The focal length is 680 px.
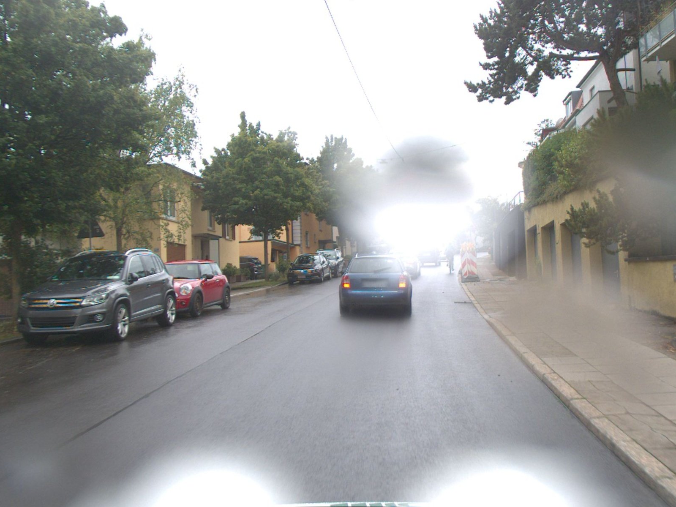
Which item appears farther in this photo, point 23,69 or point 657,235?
point 657,235

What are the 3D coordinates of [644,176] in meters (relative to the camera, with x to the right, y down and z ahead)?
(5.55, -1.33, 12.25)

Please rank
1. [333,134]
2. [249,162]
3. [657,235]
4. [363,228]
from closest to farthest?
[657,235]
[249,162]
[333,134]
[363,228]

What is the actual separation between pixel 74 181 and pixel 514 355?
39.5 feet

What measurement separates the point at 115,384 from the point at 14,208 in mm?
7749

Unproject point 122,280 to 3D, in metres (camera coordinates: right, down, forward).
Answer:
(-4.13, 0.50, 13.14)

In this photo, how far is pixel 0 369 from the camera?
973 centimetres

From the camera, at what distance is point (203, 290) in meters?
17.8

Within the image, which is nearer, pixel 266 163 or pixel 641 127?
pixel 641 127

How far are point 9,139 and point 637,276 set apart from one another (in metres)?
13.1

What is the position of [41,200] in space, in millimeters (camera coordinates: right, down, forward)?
(-6453, -1090, 14938)

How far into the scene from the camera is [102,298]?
40.4ft

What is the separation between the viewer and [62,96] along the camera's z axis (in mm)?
13235

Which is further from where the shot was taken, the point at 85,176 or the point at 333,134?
the point at 333,134

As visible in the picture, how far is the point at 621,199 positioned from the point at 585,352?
515 centimetres

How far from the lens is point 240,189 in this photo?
36003 millimetres

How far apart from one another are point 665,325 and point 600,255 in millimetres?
7377

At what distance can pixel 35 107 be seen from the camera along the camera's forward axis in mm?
13226

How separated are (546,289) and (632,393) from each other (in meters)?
14.9

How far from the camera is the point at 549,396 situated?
7.10 metres

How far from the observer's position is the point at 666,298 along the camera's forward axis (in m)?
12.3

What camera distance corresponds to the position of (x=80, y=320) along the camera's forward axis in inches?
473

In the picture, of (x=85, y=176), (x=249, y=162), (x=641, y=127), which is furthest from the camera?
(x=249, y=162)
